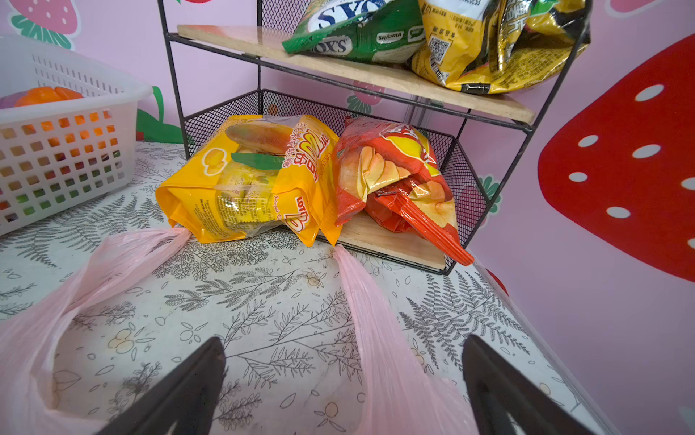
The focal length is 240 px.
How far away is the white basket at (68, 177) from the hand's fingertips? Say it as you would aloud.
three hundred five millimetres
